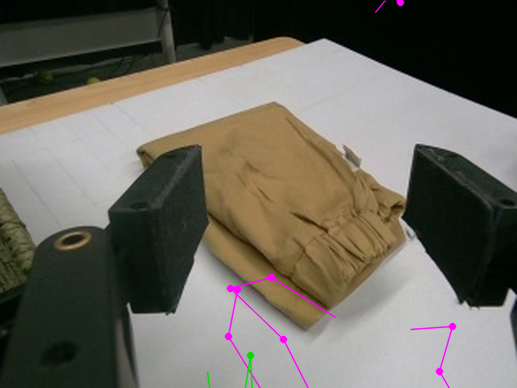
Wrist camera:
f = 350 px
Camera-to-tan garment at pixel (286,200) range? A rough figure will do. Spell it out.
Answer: Eleven inches
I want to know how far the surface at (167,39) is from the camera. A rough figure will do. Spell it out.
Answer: Sixty-seven inches
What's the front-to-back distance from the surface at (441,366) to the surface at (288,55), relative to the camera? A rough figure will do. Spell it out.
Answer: Fifteen inches
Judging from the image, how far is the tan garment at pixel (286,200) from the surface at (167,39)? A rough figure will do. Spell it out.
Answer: Sixty-six inches
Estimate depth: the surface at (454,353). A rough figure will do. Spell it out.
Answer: Nine inches
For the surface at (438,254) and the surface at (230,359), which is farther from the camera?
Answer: The surface at (230,359)
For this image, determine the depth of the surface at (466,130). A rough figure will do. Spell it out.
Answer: Seventeen inches
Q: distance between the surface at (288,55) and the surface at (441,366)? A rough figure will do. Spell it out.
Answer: Twenty inches
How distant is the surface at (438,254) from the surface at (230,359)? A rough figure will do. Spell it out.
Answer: Six inches
